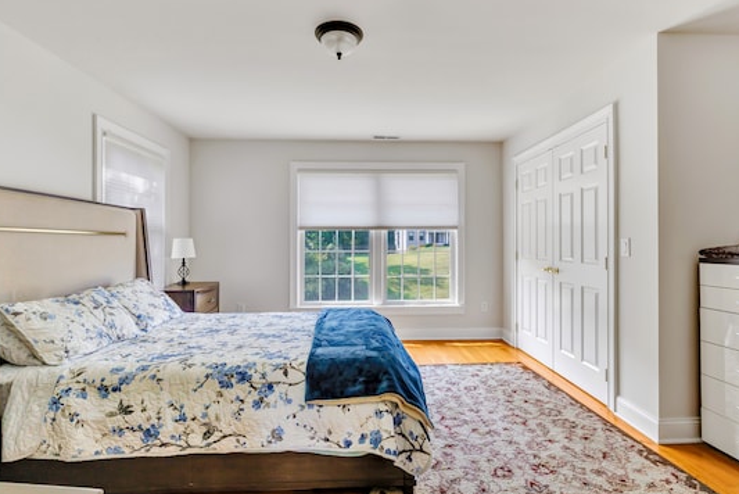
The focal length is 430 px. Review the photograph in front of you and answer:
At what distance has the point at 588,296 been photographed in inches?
131

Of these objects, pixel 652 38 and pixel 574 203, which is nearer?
pixel 652 38

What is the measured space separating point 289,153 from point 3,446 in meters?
3.84

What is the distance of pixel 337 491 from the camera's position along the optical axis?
7.15 feet

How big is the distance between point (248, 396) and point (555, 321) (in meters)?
2.92

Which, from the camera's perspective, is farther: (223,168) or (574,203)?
(223,168)

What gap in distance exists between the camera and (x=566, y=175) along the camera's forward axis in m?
3.65

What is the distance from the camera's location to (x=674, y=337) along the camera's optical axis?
2570 millimetres

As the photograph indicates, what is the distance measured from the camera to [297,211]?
519cm

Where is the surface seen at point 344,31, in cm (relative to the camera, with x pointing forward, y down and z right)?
(239, -120, -14)

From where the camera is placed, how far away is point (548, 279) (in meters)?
4.05

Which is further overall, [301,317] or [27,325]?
[301,317]

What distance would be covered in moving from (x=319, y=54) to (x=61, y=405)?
2.36 metres

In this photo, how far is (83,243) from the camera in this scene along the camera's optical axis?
3.07m

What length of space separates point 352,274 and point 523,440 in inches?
119

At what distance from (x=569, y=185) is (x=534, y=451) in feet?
7.04

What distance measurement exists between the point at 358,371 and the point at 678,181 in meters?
2.19

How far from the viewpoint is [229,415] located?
2046mm

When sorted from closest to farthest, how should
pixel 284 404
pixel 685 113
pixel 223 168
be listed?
pixel 284 404 < pixel 685 113 < pixel 223 168

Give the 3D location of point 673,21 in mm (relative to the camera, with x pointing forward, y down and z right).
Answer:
(2370, -1276, 1719)

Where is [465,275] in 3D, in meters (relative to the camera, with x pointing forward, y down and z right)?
(5.30, 0.34, 1.17)

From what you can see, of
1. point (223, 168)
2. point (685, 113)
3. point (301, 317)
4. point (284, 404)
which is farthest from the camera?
point (223, 168)

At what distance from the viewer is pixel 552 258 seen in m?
3.94
